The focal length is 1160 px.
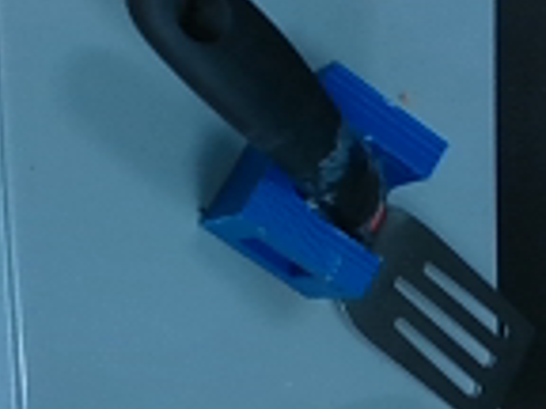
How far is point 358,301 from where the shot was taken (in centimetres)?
35.6

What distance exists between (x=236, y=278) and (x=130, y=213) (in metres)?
0.040

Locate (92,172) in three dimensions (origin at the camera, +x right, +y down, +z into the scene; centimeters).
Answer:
(-4.9, -0.9, 31.1)

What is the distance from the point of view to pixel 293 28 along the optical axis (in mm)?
344

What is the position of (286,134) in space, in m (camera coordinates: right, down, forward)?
(0.003, -0.017, 0.275)

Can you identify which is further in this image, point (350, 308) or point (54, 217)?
point (350, 308)

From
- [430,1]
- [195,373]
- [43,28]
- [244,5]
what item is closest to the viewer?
[244,5]

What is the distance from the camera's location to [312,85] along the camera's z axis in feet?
0.911

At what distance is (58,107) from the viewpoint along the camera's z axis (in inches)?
11.96

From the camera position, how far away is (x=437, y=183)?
1.247 ft

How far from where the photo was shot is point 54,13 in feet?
0.987

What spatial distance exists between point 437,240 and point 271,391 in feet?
0.243

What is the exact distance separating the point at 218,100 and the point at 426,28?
5.14 inches

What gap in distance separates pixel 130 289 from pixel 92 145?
4.2 cm

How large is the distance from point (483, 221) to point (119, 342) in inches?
5.47

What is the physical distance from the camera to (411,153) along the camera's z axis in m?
0.307

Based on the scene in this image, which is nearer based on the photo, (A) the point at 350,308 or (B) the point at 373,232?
(B) the point at 373,232

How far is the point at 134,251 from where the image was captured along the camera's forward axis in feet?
1.048

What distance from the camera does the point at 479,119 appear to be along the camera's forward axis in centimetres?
38.9

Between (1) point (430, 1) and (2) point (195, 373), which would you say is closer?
(2) point (195, 373)

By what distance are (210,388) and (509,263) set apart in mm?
301

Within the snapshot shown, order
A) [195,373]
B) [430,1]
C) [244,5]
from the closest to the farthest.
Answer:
1. [244,5]
2. [195,373]
3. [430,1]

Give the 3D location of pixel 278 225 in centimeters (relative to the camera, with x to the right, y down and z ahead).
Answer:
(0.1, 0.5, 29.4)
